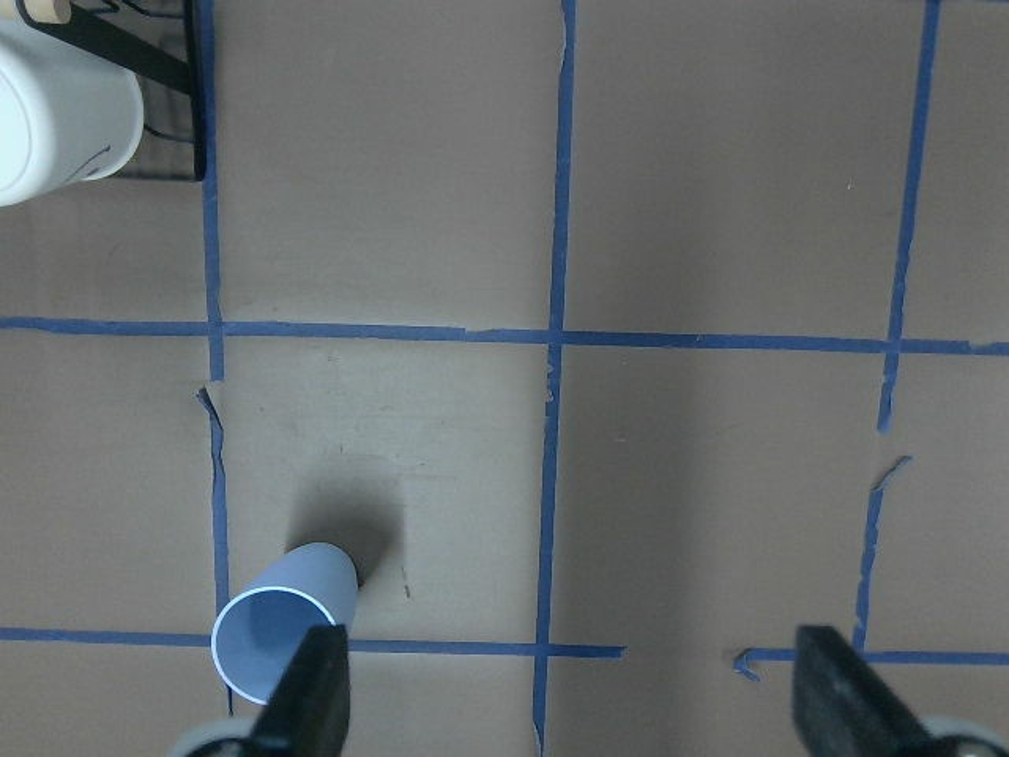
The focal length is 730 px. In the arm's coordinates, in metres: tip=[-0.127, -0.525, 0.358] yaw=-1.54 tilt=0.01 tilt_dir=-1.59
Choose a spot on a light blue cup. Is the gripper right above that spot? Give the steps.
Light blue cup: at (306, 590)
Going straight down, the gripper lands at: (526, 402)
Error right in the image ~ -0.141 m
Error up in the image ~ -0.102 m
Image right, in the arm's axes = (cos(yaw), sin(yaw)) = (cos(-1.54), sin(-1.54)) = (0.031, -1.000)
Image up, in the arm's axes = (-sin(yaw), cos(yaw)) = (1.000, 0.031)
Move = error right * image right + error up * image up = -0.141 * (0.031, -1.000) + (-0.102) * (1.000, 0.031) = (-0.106, 0.138) m
Goal = tip + move = (-0.127, -0.525) + (-0.106, 0.138) = (-0.233, -0.387) m
Distance to move = sqrt((-0.106)**2 + 0.138**2) = 0.174 m
Lined up (within 0.02 m)? 0.174 >= 0.02, so no
